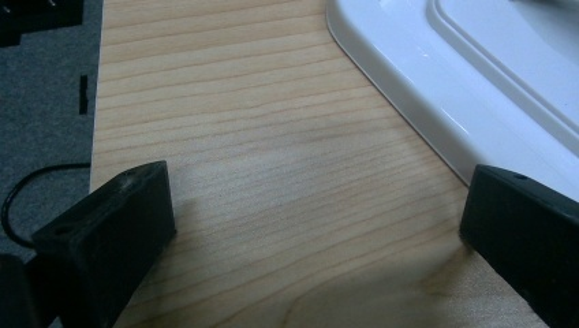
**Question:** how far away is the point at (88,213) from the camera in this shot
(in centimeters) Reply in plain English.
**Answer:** The image puts the point at (88,213) at a depth of 5.8 centimetres.

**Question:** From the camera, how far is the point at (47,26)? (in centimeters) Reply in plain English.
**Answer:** The z-distance from the camera to the point at (47,26) is 117.0 centimetres.

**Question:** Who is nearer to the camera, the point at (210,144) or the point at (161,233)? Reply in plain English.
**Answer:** Of the point at (210,144) and the point at (161,233), the one in front from the camera's view is the point at (161,233).

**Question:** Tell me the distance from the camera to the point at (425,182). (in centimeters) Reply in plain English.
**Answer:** The point at (425,182) has a depth from the camera of 10.8 centimetres.

